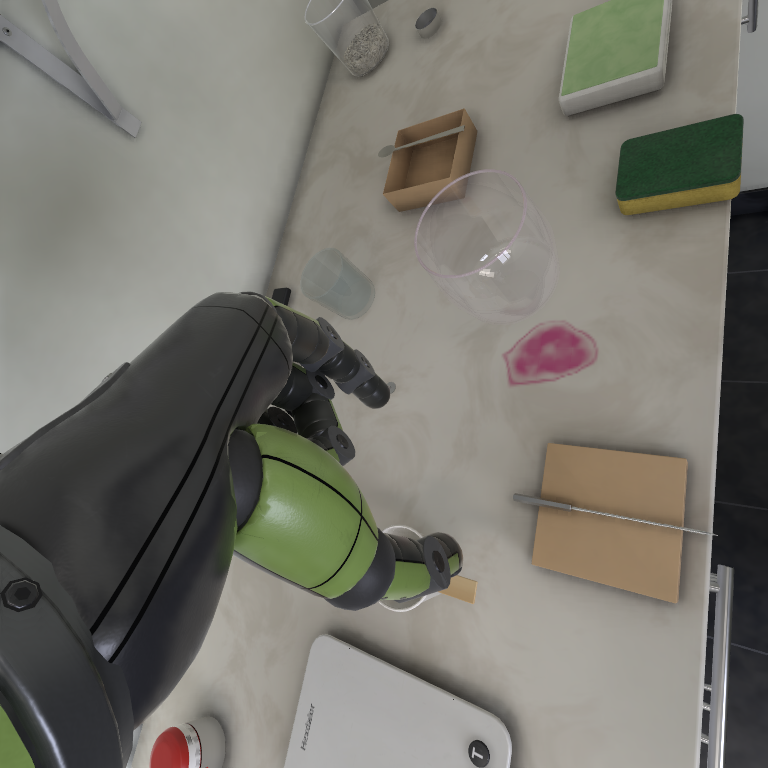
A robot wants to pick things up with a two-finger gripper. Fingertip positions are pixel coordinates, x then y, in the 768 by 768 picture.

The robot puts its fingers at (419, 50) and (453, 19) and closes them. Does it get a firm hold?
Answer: No

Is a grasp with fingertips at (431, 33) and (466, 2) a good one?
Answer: No

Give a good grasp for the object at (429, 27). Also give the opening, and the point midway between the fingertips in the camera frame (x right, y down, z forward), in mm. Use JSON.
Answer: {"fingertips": [[416, 44], [449, 13]], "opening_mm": 61, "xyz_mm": [74, -542, 722]}

